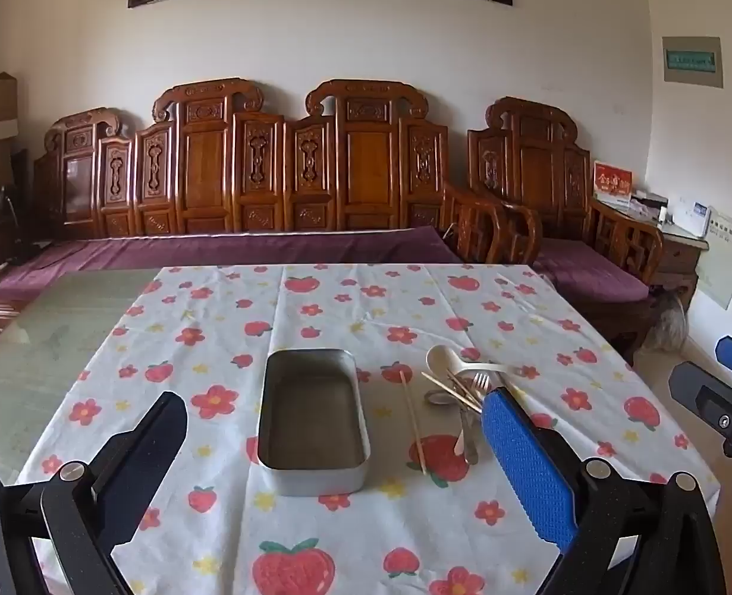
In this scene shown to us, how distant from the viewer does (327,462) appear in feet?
1.331

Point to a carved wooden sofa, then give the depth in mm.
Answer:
(276, 172), 1426 mm

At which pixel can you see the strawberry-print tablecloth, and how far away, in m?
(323,540), 0.313 m

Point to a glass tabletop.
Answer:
(38,362)

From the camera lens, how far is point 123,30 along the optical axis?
3.550ft

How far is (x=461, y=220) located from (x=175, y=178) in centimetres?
120.7

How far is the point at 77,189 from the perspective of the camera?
4.331ft

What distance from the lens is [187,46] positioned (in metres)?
1.195

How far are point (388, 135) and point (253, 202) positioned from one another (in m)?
0.633

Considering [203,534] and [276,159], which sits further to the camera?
[276,159]

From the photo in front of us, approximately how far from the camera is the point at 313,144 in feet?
4.652

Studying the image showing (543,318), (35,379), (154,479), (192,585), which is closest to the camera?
(154,479)

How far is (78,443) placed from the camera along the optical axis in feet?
1.167

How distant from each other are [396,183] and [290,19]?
0.878m

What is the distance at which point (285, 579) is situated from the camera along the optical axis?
26.8cm

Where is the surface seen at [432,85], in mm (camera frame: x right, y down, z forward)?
(309, -930, 1403)

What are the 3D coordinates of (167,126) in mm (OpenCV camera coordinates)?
(-859, -755, 1312)

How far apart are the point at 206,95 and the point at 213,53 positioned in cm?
21.0

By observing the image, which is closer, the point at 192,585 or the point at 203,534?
the point at 192,585

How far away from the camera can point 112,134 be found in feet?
4.188

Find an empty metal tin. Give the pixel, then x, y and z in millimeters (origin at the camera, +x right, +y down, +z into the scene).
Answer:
[314,421], at (-66, 165, 461)
